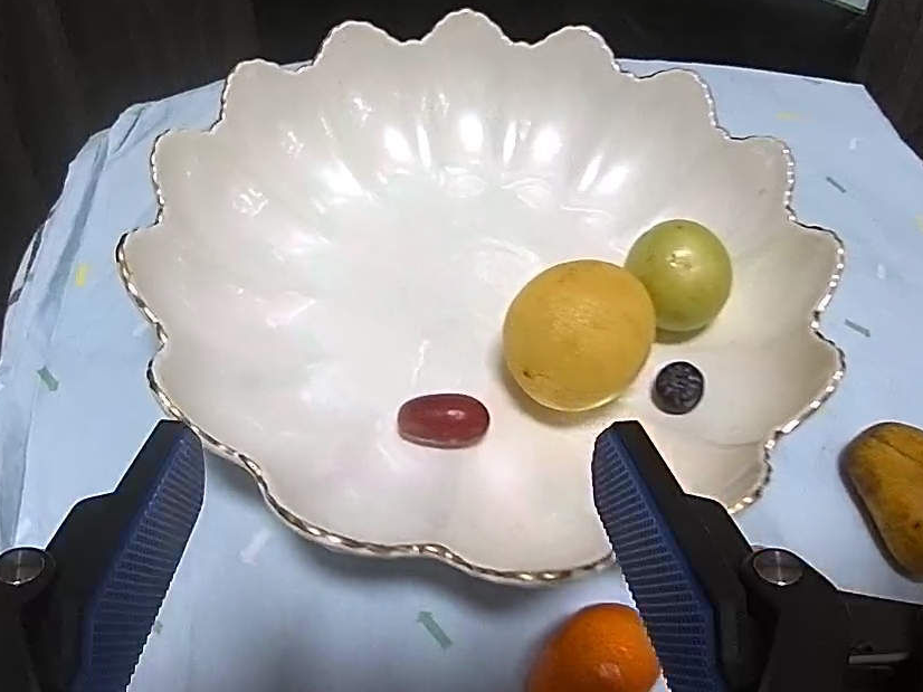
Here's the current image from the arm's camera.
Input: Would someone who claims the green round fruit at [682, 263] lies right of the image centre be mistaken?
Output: No.
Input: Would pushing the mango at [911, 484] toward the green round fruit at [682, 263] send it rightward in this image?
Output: No.
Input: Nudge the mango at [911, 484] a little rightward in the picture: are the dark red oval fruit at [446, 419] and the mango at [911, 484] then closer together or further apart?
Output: Further apart.
